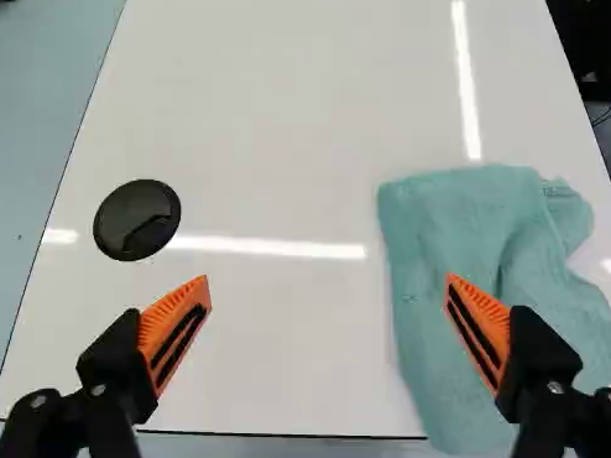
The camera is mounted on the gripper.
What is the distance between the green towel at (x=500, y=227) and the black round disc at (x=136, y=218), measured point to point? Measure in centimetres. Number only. 36.2
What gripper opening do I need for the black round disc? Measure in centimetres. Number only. 8.9
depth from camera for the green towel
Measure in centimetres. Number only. 27.5
